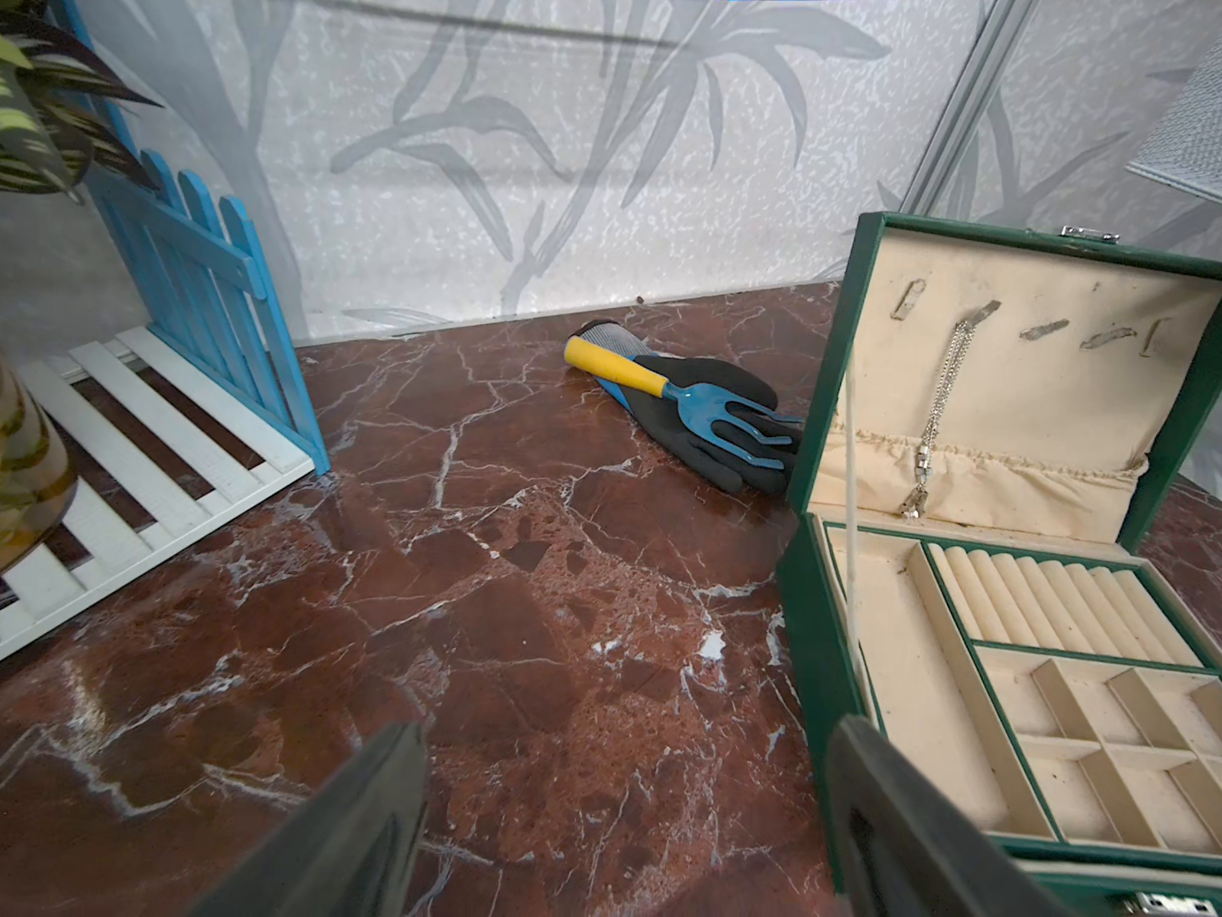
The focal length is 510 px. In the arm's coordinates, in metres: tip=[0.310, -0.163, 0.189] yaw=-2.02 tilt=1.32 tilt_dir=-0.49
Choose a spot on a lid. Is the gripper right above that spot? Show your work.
Lid: pixel (1100, 361)
Going straight down, the gripper lands: below the picture
Error right in the picture ≈ 0.291 m
Error up in the picture ≈ 0.226 m
Picture right, in the arm's axes = (cos(yaw), sin(yaw)) = (cos(-2.02), sin(-2.02)) = (-0.434, -0.901)
Picture up, in the arm's axes = (-sin(yaw), cos(yaw)) = (0.901, -0.434)
Move = error right × picture right + error up × picture up = 0.291 × (-0.434, -0.901) + 0.226 × (0.901, -0.434) = (0.077, -0.360) m
Target = tip + move = (0.310, -0.163) + (0.077, -0.360) = (0.387, -0.523) m
Length of the move = √(0.077² + (-0.360)²) = 0.368 m
Lined up (within 0.02 m)? 0.368 ≥ 0.02, so no
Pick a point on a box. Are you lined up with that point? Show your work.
Box: pixel (1019, 651)
Going straight down, the gripper lands: below the picture
Error right in the picture ≈ 0.232 m
Error up in the picture ≈ 0.103 m
Picture right, in the arm's axes = (cos(yaw), sin(yaw)) = (cos(-2.02), sin(-2.02)) = (-0.434, -0.901)
Picture up, in the arm's axes = (-sin(yaw), cos(yaw)) = (0.901, -0.434)
Move = error right × picture right + error up × picture up = 0.232 × (-0.434, -0.901) + 0.103 × (0.901, -0.434) = (-0.008, -0.254) m
Target = tip + move = (0.310, -0.163) + (-0.008, -0.254) = (0.302, -0.417) m
Length of the move = √((-0.008)² + (-0.254)²) = 0.254 m
Lined up (within 0.02 m)? 0.254 ≥ 0.02, so no
